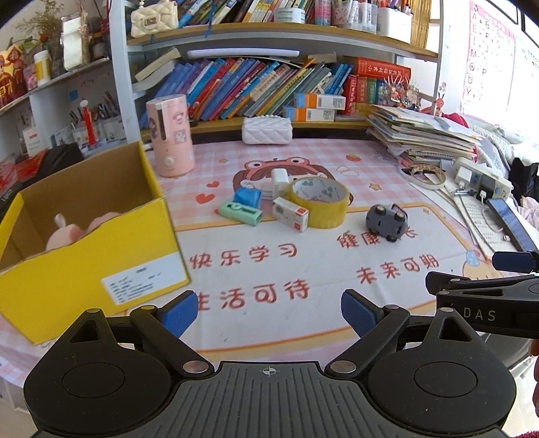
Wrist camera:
The estimate for the length of the white quilted case @ <267, 129> is 124 millimetres.
